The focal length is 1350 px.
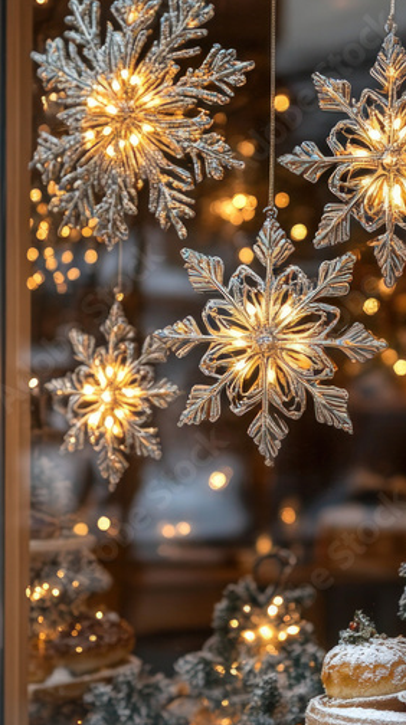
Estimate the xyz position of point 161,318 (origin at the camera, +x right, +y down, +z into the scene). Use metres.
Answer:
(-0.09, -0.09, 2.81)

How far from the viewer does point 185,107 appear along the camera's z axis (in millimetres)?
2412

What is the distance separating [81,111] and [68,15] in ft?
0.74

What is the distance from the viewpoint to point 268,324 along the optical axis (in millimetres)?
2253

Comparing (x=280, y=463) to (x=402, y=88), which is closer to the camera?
(x=402, y=88)

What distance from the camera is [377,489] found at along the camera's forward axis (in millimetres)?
3606

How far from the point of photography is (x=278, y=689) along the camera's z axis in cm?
267

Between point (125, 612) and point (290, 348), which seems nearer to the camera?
point (290, 348)

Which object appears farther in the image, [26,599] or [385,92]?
[26,599]

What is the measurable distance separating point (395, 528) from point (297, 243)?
859mm

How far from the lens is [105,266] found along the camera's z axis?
2882mm

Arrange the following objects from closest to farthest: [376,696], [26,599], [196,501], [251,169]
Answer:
[376,696], [26,599], [251,169], [196,501]

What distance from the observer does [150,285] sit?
3.01 m

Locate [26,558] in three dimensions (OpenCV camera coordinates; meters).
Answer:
(-0.37, 0.41, 2.78)

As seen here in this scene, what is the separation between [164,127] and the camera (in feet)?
7.98

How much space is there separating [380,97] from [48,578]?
4.28 ft

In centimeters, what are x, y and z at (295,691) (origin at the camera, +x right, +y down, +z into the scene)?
(18, 64, 265)

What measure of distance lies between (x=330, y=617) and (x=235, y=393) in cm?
77

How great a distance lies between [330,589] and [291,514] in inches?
36.7

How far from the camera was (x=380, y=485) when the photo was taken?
11.8 ft

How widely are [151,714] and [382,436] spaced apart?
1.24 metres

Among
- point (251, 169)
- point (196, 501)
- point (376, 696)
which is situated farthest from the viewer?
point (196, 501)

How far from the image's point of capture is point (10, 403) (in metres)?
2.73
